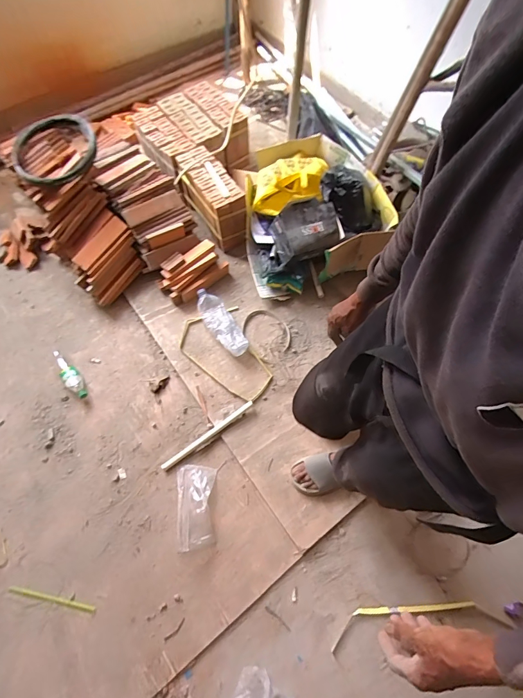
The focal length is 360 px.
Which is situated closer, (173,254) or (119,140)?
(173,254)

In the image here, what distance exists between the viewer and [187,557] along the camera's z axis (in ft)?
3.529

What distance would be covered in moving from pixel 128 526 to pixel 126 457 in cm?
20.6

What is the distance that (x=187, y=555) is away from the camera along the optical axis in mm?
1078

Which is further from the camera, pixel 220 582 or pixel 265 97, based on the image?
pixel 265 97

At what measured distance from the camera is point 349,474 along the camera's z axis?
68.3 centimetres

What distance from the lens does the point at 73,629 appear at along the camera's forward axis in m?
0.989

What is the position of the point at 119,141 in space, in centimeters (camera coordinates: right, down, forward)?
(-63.4, -92.7, 162.1)

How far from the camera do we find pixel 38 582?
103.9 centimetres

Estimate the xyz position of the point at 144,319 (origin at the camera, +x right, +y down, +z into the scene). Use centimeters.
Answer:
(-44.8, -11.5, 139.1)

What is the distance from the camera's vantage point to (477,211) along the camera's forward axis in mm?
224

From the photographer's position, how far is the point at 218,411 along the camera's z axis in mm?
1249

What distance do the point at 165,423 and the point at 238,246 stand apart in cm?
78.1

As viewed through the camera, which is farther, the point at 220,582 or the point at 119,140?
the point at 119,140

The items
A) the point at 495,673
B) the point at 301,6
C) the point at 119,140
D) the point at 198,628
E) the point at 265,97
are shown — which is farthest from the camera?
the point at 265,97

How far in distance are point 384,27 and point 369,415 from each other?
1.518 metres

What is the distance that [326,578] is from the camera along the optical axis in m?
1.062

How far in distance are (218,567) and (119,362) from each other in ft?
2.497

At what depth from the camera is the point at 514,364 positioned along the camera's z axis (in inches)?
7.90

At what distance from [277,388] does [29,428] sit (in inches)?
33.36

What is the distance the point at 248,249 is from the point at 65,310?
751 mm

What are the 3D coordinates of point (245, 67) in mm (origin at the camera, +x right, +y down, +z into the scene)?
(-86, -1473, 1894)

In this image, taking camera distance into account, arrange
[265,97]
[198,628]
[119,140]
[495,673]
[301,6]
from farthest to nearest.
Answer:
[265,97] > [119,140] > [301,6] > [198,628] > [495,673]
